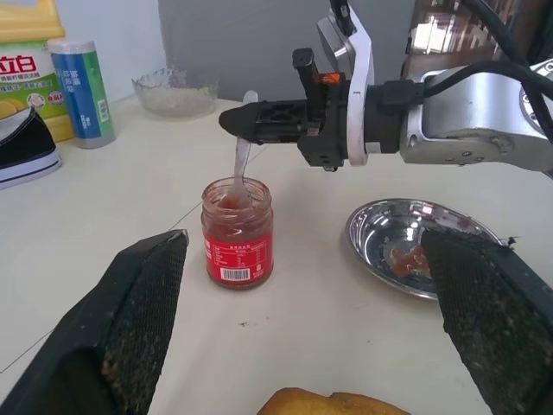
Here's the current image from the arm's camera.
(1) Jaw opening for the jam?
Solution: 5.4cm, roughly.
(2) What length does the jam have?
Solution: That's around 8.9cm.
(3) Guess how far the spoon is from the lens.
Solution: Roughly 26.8cm.
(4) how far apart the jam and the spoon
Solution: I get 4.8cm.
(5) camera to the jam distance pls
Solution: It's roughly 24.6cm from the lens.
